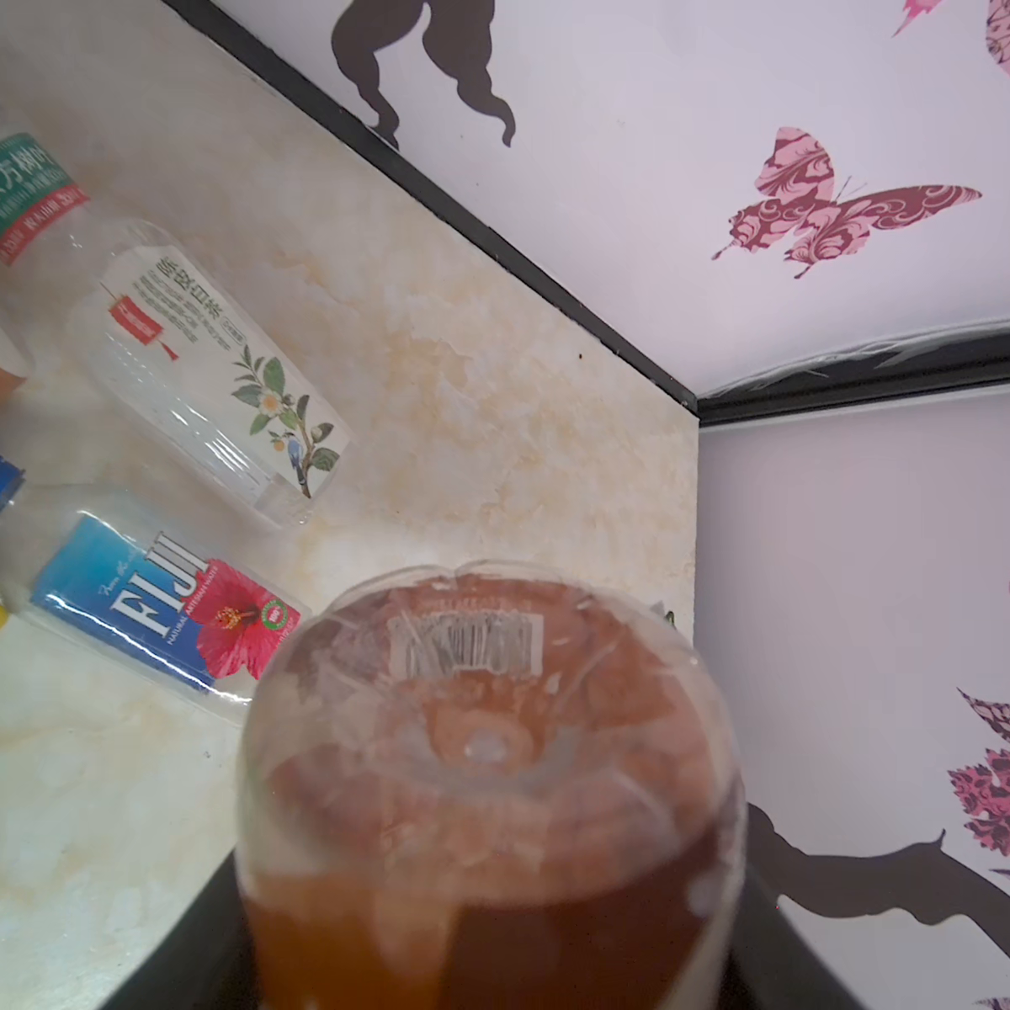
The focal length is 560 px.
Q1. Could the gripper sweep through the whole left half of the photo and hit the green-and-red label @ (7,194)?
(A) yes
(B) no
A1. (A)

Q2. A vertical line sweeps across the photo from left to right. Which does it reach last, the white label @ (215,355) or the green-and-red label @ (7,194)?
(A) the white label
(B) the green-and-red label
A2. (A)

